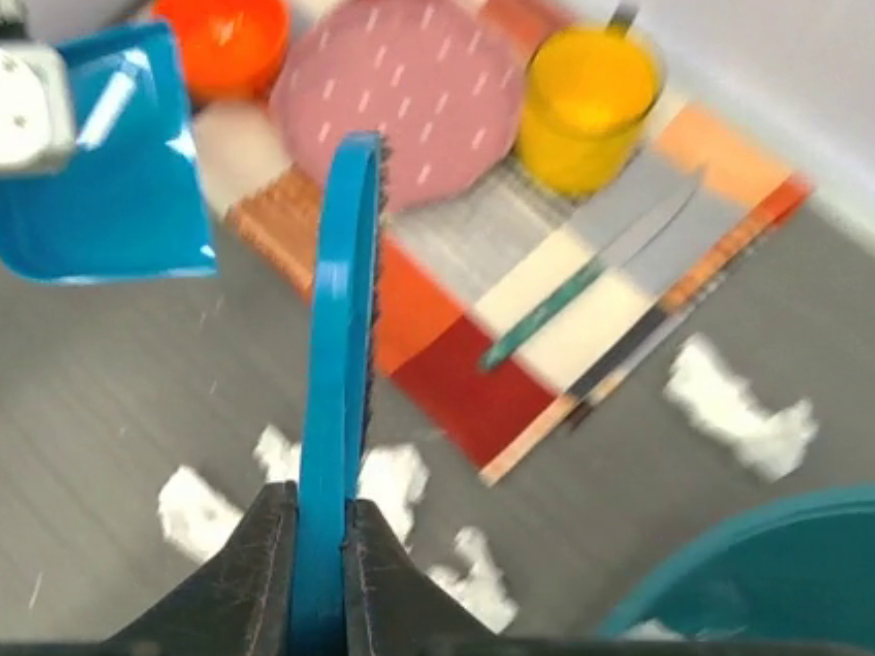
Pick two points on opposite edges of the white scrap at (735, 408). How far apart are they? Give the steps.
True size ≈ 9.7 cm
Opposite edges: (671, 370), (806, 451)
Apparent size = √((806 − 671)² + (451 − 370)²) = 157 px
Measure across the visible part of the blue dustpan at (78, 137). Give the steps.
True size ≈ 11.6 cm
Opposite edges: (63, 47), (103, 280)
Apparent size = √((103 − 63)² + (280 − 47)²) = 236 px
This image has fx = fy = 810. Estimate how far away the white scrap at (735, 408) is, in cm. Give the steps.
Depth = focal length × true size / apparent size = 810 × 9.7 / 157 = 50.0 cm
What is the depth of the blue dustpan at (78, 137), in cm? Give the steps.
Depth = focal length × true size / apparent size = 810 × 11.6 / 236 = 39.8 cm
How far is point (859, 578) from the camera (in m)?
0.34
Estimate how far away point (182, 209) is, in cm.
41.3
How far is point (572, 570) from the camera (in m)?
0.53
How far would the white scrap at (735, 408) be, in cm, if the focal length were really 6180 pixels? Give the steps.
Depth = focal length × true size / apparent size = 6180 × 9.7 / 157 = 381.8 cm
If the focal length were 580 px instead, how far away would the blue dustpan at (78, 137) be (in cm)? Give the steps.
Depth = focal length × true size / apparent size = 580 × 11.6 / 236 = 28.5 cm
